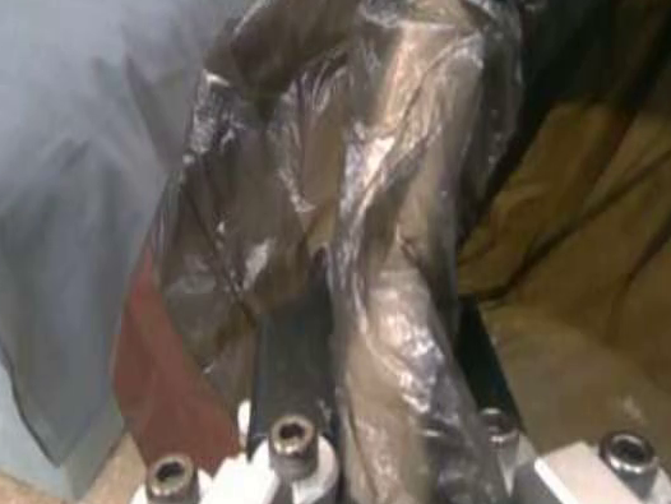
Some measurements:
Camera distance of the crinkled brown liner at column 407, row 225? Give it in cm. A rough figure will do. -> ~10 centimetres
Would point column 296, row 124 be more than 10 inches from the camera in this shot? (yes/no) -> no
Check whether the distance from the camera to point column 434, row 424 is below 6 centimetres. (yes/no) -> no
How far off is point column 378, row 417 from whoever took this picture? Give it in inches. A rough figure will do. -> ~4 inches
